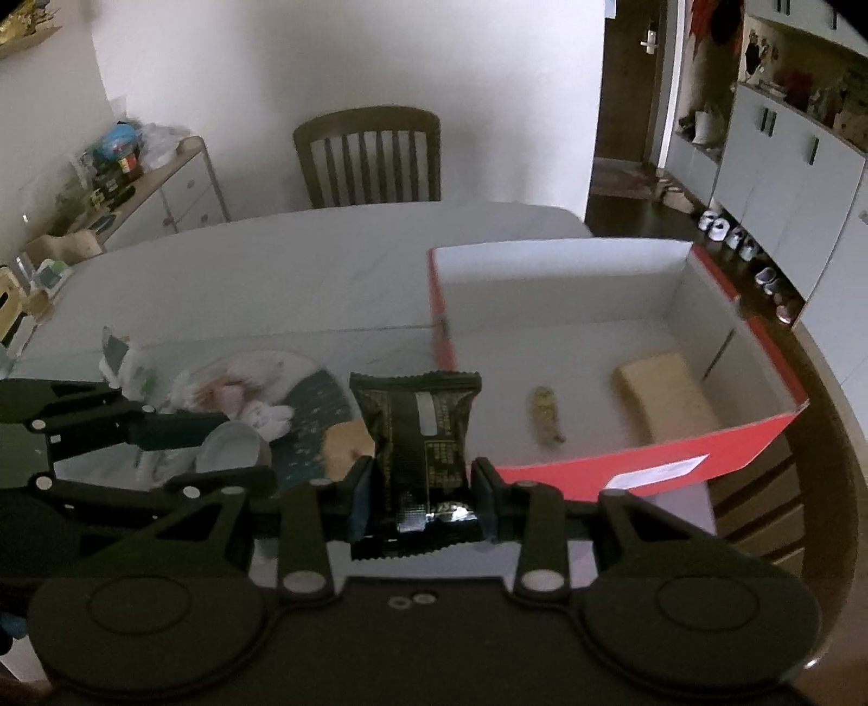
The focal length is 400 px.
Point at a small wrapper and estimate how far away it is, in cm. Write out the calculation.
Pixel: (548, 416)
Opposite edges: (539, 387), (552, 446)
Apparent span = sqrt((552 - 539)^2 + (446 - 387)^2) = 60 px
Actual span: about 5.1 cm
Depth = focal length * actual span / apparent span = 400 * 5.1 / 60 = 34.0 cm
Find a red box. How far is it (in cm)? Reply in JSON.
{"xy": [760, 435], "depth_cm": 22.1}
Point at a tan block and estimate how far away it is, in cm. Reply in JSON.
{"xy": [665, 399], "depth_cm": 30.8}
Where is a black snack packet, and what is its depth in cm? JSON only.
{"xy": [421, 446], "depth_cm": 11.7}
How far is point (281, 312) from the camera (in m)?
0.46
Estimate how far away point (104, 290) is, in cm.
55.1
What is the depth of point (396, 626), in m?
0.05
